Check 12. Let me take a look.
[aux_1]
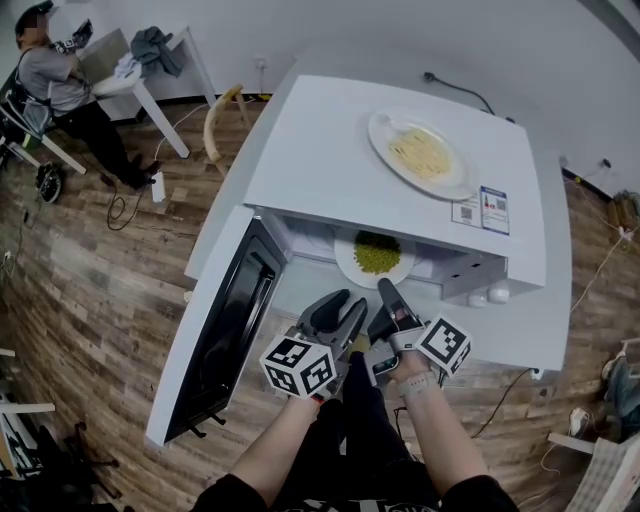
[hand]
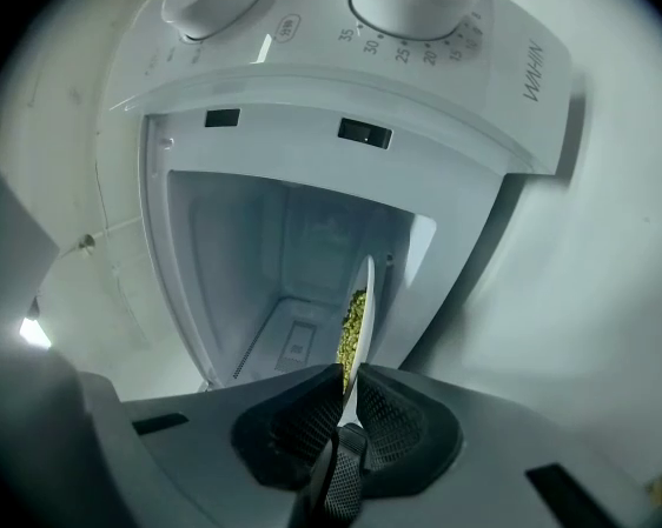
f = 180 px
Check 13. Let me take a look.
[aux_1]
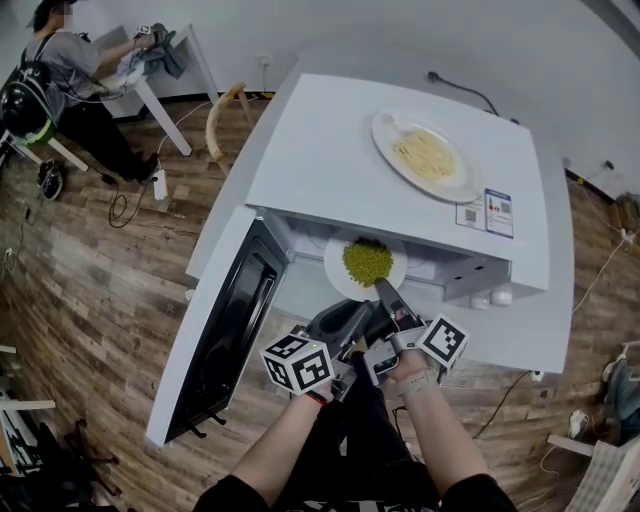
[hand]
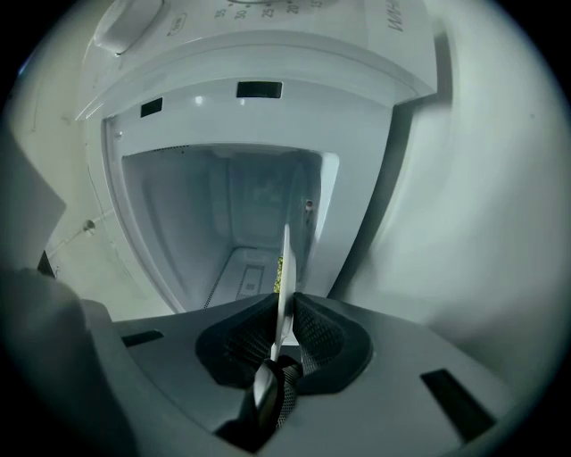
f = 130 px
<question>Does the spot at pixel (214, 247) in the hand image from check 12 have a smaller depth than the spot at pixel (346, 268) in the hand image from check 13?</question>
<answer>no</answer>
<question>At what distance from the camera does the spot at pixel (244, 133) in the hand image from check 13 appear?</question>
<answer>6.8 centimetres</answer>
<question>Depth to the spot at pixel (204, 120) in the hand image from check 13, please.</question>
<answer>6.1 centimetres</answer>
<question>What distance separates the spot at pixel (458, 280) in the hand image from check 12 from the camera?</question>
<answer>11.9 centimetres</answer>
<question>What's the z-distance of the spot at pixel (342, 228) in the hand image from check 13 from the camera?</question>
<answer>9.5 centimetres</answer>
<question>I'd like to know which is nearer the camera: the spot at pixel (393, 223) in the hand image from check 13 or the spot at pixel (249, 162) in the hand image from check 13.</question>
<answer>the spot at pixel (393, 223) in the hand image from check 13</answer>
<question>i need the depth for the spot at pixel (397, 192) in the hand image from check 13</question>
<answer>7.8 centimetres</answer>
